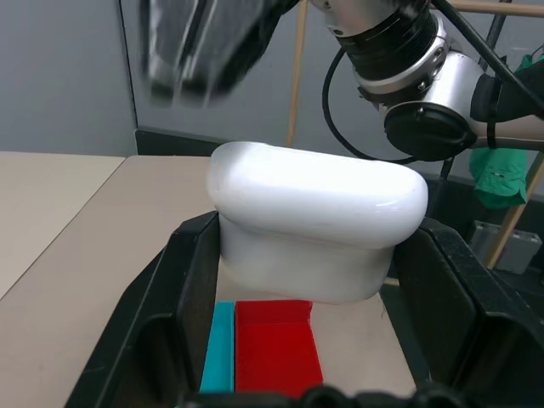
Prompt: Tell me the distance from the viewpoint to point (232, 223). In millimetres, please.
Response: Close to 85 millimetres.

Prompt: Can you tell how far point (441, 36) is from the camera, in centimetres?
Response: Roughly 23.9 centimetres from the viewpoint.

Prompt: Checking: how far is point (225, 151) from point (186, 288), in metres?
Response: Just about 0.035 metres.

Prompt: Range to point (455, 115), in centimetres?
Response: Looks like 25.6 centimetres.

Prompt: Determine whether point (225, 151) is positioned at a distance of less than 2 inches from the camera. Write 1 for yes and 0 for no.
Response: 0

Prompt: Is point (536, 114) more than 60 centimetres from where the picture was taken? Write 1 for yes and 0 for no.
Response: 0

